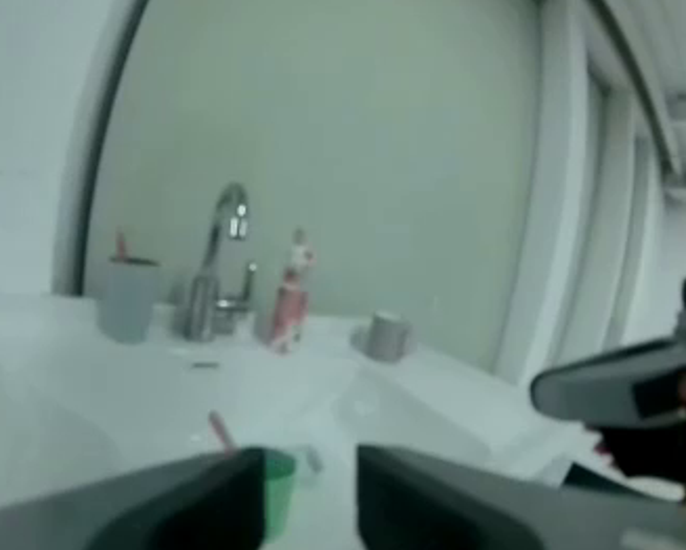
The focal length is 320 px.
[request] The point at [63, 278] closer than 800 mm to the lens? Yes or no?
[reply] yes
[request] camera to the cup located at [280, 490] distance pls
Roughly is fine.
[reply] 273 mm
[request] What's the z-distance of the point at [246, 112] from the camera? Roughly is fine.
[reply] 650 mm
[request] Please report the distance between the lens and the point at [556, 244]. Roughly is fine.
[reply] 1220 mm
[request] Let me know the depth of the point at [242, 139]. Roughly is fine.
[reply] 656 mm
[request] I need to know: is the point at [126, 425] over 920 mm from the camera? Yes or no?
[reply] no
